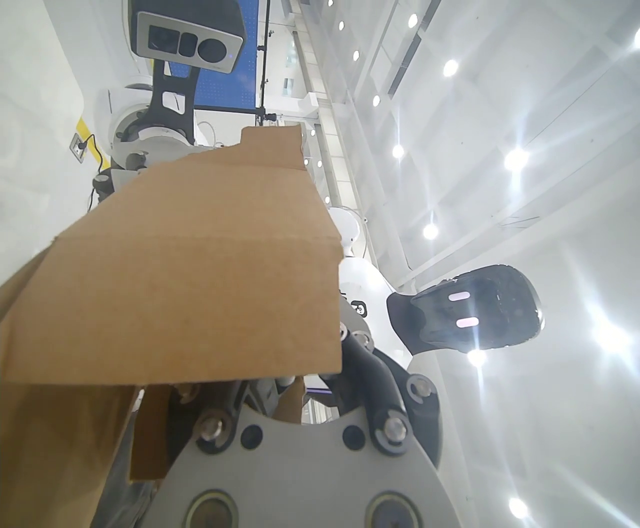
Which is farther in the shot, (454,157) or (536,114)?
(454,157)

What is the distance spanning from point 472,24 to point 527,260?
3.621 meters

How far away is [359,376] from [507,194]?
4.331 meters

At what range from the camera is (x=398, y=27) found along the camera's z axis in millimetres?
4211

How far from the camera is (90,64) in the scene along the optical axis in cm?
132.1

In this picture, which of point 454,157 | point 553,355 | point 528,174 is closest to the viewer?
point 553,355

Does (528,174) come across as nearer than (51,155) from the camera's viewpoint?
No

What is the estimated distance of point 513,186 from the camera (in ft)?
10.250

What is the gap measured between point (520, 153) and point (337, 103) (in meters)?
4.586

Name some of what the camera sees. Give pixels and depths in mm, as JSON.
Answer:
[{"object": "carton", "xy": [189, 279], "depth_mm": 51}]

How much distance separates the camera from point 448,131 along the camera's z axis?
12.632ft

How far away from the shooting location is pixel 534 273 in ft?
9.573

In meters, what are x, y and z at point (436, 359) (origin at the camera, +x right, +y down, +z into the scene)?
(2.247, 1.563, 4.041)

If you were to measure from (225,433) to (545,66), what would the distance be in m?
4.632

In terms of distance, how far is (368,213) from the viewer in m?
5.547

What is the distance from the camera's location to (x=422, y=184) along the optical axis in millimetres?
4316

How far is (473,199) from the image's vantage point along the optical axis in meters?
3.621

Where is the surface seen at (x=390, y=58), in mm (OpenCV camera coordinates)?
(1675, -4169, 4508)
